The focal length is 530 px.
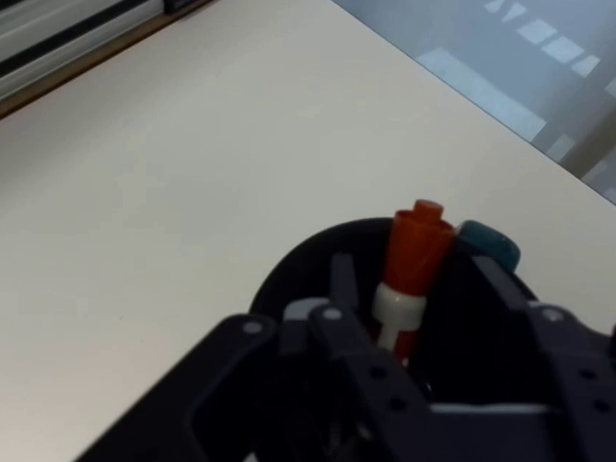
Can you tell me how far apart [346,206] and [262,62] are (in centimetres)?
11.3

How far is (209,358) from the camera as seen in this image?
10.8 cm

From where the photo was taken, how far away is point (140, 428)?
0.089m

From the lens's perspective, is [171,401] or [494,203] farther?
[494,203]

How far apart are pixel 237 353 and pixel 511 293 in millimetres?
74

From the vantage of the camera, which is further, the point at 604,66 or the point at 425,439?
the point at 604,66

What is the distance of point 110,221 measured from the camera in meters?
0.262

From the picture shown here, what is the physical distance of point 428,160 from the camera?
1.052ft

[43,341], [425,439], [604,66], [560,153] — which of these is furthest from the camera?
[560,153]

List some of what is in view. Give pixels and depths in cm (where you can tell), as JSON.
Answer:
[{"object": "red marker", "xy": [421, 253], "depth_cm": 16.4}, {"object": "pale window screen", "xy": [568, 75]}]

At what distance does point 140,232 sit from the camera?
0.861ft

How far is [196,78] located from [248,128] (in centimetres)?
4.7

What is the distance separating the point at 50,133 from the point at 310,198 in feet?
0.465

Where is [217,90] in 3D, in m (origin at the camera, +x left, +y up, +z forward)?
(0.054, 0.084, 0.317)

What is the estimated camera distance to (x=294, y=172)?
0.976 feet

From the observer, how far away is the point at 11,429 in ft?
0.692

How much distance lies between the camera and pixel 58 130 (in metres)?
0.283

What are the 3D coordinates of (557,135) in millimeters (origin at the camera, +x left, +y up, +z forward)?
(-518, 198, 1099)
